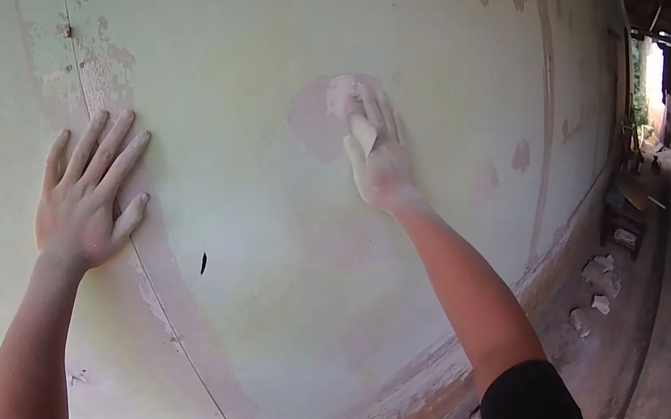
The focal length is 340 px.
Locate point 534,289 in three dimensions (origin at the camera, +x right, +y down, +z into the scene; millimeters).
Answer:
(1021, 392, 1444)

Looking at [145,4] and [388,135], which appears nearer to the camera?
[145,4]

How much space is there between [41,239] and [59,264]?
4.6 centimetres

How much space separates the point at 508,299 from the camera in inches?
13.53

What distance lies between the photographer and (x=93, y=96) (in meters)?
0.272

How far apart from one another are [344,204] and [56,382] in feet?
1.451

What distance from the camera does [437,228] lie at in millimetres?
448

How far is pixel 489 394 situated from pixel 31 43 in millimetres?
607

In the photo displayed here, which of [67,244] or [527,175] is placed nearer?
[67,244]

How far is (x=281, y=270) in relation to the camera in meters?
0.483

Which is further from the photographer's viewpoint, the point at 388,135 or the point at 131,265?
the point at 388,135

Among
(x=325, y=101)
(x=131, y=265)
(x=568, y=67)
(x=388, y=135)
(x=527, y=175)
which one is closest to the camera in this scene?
(x=131, y=265)

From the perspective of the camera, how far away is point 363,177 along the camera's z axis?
0.477 metres

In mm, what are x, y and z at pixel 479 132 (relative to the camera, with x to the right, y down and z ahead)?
(326, -168, 686)

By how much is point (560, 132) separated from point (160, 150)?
1.336 meters

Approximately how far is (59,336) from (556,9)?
1.540 meters

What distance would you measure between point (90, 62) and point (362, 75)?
1.169 feet

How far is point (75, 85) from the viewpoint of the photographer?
0.255 metres

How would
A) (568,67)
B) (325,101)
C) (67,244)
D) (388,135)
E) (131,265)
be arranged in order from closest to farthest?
1. (67,244)
2. (131,265)
3. (325,101)
4. (388,135)
5. (568,67)

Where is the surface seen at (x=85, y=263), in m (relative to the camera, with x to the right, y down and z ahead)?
(-0.260, 0.059, 0.276)

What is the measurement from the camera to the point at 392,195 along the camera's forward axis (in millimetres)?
474

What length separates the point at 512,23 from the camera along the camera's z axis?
691 millimetres

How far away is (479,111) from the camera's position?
0.670 m
